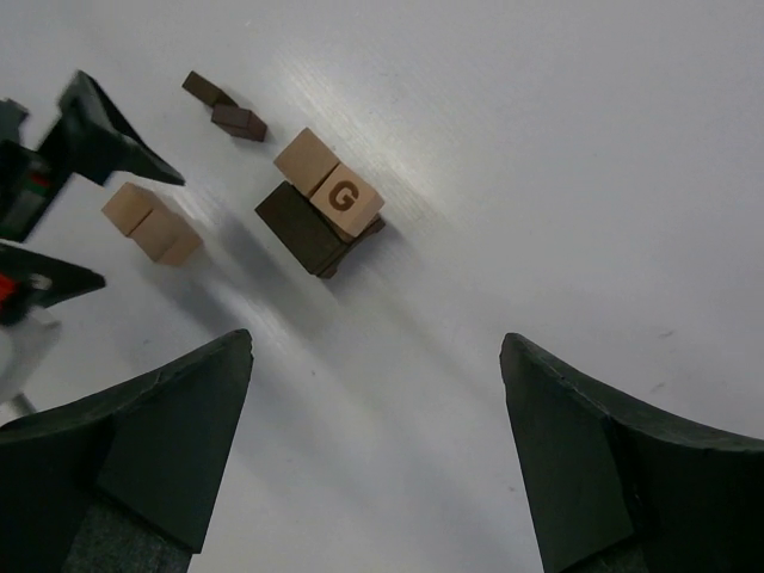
**To widen the gap between the light tan block at pixel x=349, y=202 and the dark block at pixel x=234, y=119 by moving only the light tan block at pixel x=349, y=202, should it be shoved left or right in the image?**
right

**Is this statement false or true: the dark block at pixel x=234, y=119 is not to the left of the light tan block at pixel x=349, y=202?**
false

